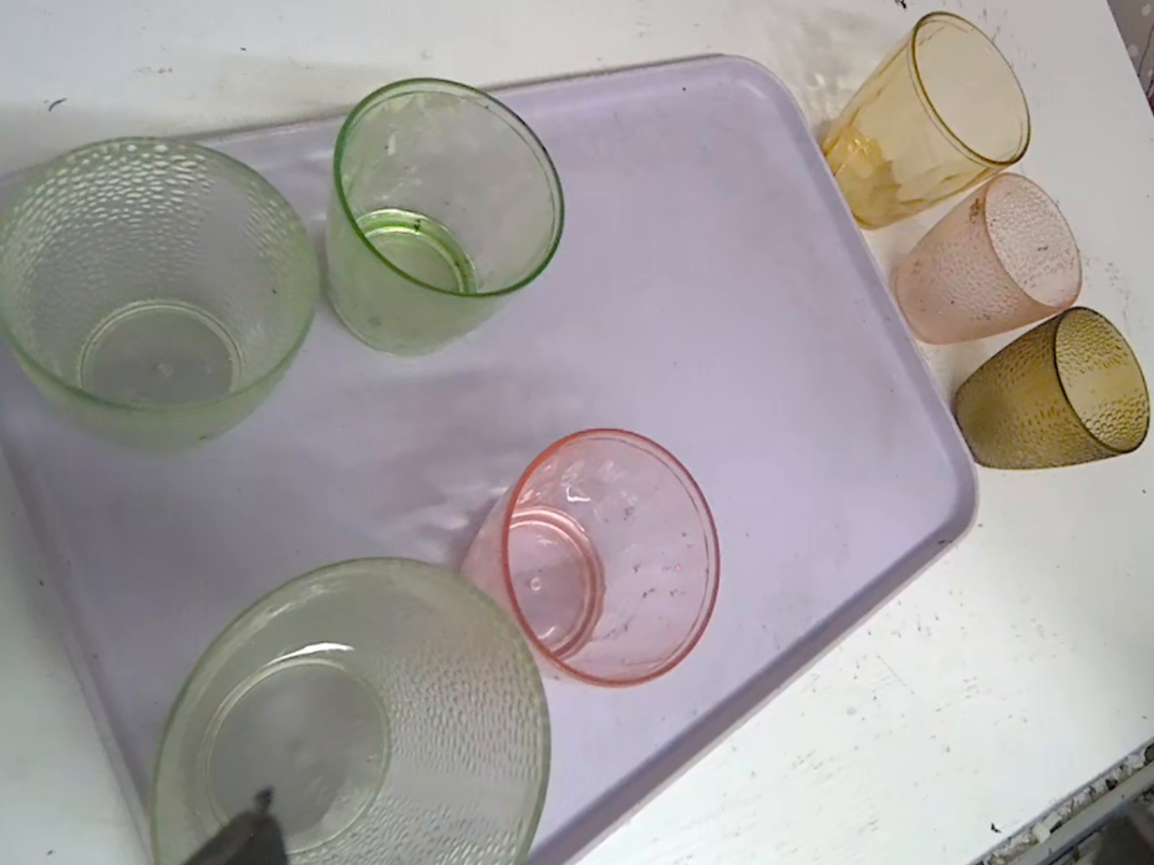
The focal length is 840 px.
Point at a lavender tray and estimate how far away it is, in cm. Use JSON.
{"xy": [727, 290], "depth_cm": 41.8}
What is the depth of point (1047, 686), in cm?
44.9
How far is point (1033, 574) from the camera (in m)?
0.470
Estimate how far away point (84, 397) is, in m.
0.200
